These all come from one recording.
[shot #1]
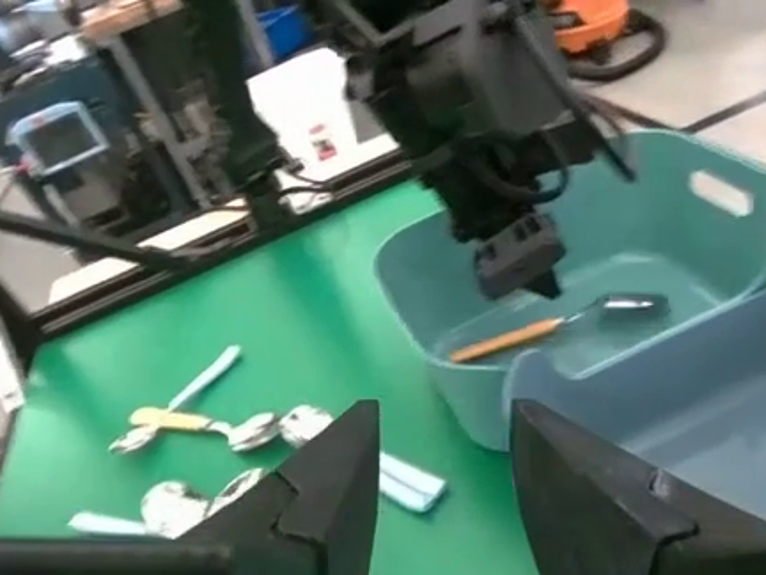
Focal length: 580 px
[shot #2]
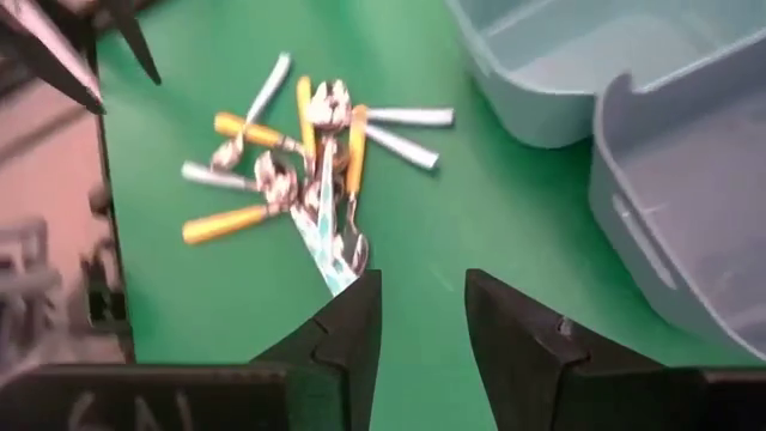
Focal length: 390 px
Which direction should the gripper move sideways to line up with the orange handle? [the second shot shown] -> Left
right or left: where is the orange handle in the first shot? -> Right
